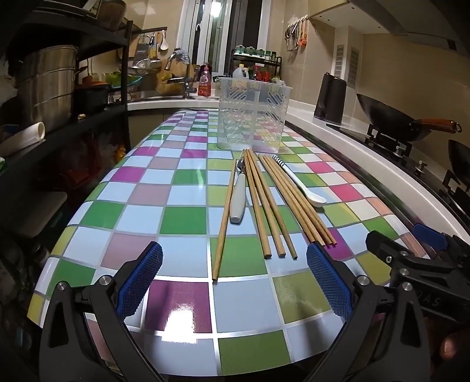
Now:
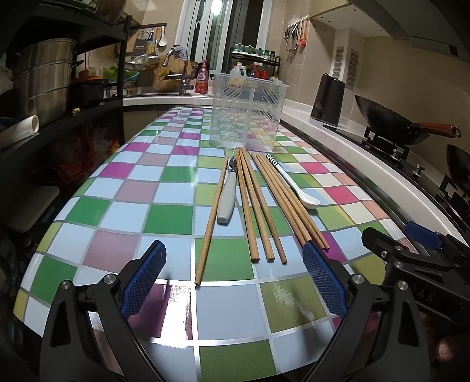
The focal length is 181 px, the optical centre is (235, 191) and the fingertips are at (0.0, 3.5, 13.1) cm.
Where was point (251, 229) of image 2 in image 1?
[262, 227]
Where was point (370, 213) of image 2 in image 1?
[375, 209]
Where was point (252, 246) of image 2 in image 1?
[264, 243]
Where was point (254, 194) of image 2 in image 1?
[264, 194]
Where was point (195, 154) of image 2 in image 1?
[204, 157]
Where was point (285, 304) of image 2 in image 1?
[296, 297]
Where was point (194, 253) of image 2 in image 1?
[210, 251]
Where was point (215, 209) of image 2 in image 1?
[227, 209]
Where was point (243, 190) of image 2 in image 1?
[253, 191]
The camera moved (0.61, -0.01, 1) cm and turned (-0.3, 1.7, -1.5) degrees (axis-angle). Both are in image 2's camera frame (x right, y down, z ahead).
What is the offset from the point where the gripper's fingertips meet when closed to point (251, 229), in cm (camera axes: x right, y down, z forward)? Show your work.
In image 1: (262, 227)
Lens distortion: small
With the camera's turn undone = (262, 227) rotated by (0.3, -1.7, 1.5) degrees = (256, 226)
Shift in x = 256 - 251 = 5 px, too small to triangulate
Estimated depth ≈ 17.1 cm
Right of the camera = (x - centre x) * depth / focal length = (251 - 235) * 17.1 / 181 = 1.5 cm
Down from the camera = (y - centre y) * depth / focal length = (229 - 191) * 17.1 / 181 = 3.6 cm
From the fingertips = (right, down, depth) - fingertips = (1.5, 3.6, 17.1) - (0.0, 3.5, 13.1) = (1.5, 0.1, 4.0) cm
Between the fingers? no
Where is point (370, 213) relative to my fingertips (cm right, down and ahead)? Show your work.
In image 1: (375, 209)
Lens distortion: too large to triangulate
Estimated depth ≈ 22.0 cm
Right of the camera ≈ 20.9 cm
Down from the camera ≈ 3.4 cm
From the fingertips = (right, down, depth) - fingertips = (20.9, 3.4, 22.0) - (0.0, 3.5, 13.1) = (20.9, -0.1, 8.9) cm
Between the fingers? no
